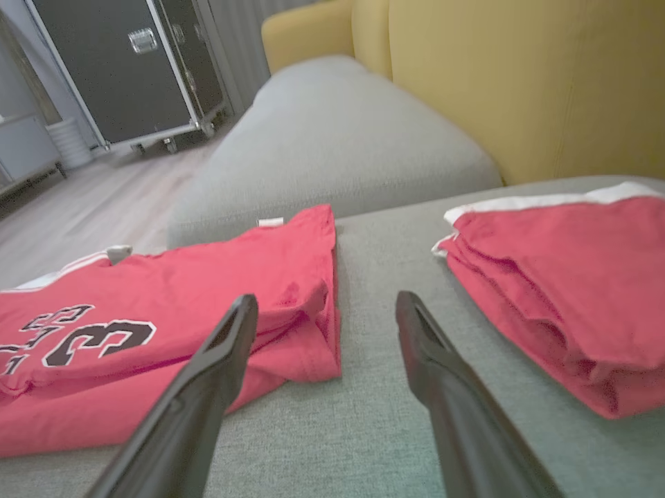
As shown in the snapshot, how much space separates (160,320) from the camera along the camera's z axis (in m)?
0.243

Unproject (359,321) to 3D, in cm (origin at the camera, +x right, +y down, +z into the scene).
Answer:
(1.7, 4.7, 21.5)

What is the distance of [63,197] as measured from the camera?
213.0cm

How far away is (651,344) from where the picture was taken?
0.421 ft

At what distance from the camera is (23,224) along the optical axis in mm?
1829

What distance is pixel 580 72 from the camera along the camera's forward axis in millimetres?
419

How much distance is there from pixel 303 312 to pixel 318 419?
0.194 ft

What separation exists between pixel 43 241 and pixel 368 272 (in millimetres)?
1896

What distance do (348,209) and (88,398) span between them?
407 millimetres

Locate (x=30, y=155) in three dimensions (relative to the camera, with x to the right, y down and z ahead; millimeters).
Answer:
(-2048, -640, 2241)

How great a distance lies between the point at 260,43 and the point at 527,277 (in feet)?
11.592

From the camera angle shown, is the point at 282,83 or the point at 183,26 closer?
the point at 282,83

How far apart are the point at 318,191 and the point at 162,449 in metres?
0.484

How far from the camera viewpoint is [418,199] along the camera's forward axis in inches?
20.39

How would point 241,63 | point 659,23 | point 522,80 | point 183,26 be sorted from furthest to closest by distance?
point 241,63
point 183,26
point 522,80
point 659,23

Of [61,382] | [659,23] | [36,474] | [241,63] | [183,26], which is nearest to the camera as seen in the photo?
[36,474]

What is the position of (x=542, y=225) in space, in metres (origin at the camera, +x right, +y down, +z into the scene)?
(0.128, -0.014, 0.213)

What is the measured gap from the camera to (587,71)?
1.361ft

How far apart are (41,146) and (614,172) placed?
3.132 meters

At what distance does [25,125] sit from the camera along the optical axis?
7.386 feet

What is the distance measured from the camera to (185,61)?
2.336m

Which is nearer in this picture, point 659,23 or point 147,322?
point 147,322
